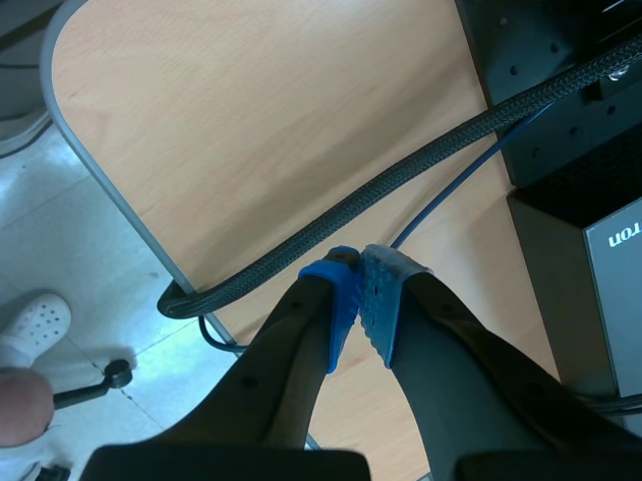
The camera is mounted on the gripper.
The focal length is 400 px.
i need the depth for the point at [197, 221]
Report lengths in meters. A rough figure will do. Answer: 0.26 m
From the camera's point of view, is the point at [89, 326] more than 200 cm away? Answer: nope
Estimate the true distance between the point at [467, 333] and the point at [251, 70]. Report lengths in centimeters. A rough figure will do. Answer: 21 cm
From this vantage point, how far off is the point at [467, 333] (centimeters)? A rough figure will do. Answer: 8 cm
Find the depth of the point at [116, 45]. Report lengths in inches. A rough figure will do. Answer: 9 in
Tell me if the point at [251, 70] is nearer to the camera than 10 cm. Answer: nope
